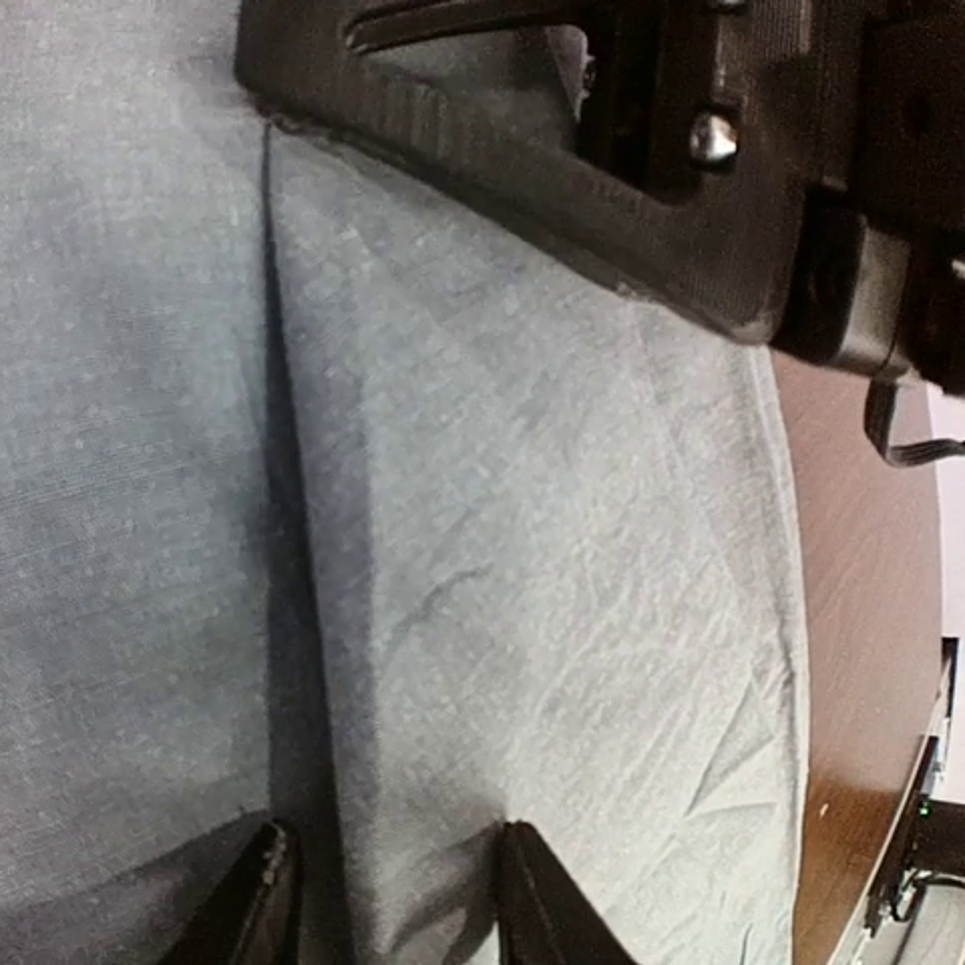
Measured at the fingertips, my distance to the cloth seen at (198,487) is 6 centimeters.
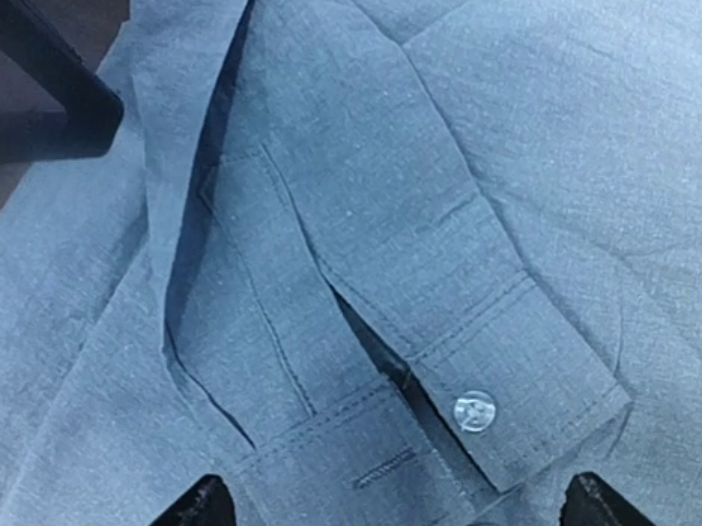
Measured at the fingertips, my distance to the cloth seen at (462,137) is 12 centimeters.
